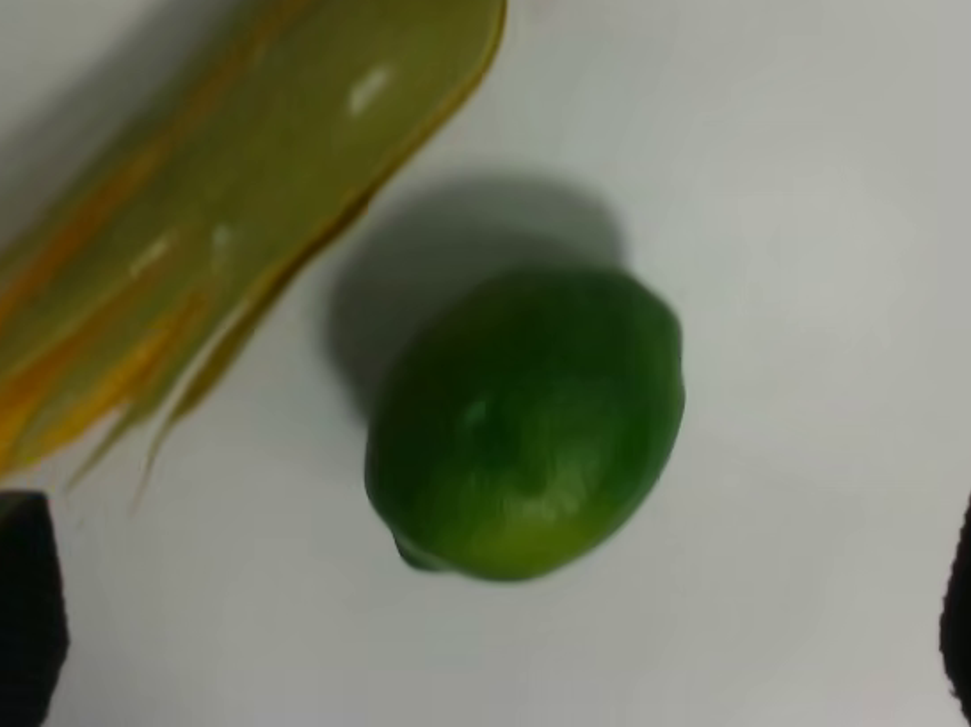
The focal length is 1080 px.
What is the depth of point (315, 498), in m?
0.295
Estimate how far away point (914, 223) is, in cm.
27.5
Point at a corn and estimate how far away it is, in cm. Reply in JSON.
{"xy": [235, 214], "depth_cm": 22.1}
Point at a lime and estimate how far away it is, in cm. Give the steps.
Position in the image: (527, 423)
Opposite edges: (524, 269), (524, 580)
Size in pixels = 580 - 269 = 311 px
True size ≈ 7.0 cm
Depth = focal length × true size / size in pixels = 1080 × 7.0 / 311 = 24.3 cm
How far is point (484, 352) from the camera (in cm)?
23.1
